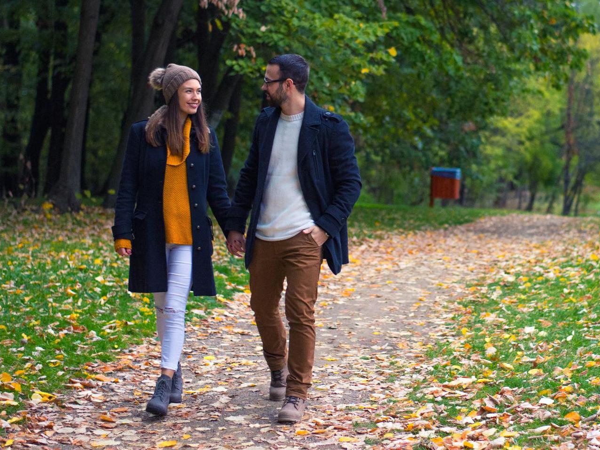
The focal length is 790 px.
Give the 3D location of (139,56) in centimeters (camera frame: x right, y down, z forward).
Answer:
(-326, -343, 1596)

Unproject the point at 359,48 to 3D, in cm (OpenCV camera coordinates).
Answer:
(107, -317, 1411)

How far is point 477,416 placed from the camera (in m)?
4.77

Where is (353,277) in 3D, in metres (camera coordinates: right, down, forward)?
(0.75, 0.74, 11.12)

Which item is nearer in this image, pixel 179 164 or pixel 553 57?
pixel 179 164

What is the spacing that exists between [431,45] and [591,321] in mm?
12403

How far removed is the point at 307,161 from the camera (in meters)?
4.70

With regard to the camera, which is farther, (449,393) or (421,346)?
(421,346)

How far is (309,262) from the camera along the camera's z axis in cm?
475

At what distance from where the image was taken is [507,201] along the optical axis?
5759cm

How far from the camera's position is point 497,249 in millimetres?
14655

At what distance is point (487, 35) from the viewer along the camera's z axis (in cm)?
1897

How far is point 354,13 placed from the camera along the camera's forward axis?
14571 millimetres

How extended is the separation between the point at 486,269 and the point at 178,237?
7760mm

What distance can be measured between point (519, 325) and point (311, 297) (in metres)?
3.18

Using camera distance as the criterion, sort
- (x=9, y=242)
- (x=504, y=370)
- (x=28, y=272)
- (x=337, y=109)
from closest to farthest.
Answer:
(x=504, y=370) → (x=28, y=272) → (x=9, y=242) → (x=337, y=109)

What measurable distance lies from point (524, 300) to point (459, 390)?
3.50 meters

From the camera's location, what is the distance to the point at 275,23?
1410 centimetres

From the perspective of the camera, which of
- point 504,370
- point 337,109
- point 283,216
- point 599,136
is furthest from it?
point 599,136

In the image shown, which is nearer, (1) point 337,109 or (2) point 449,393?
(2) point 449,393

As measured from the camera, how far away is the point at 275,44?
14.3 m

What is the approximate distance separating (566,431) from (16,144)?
18087 millimetres

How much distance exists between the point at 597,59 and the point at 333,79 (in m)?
30.2
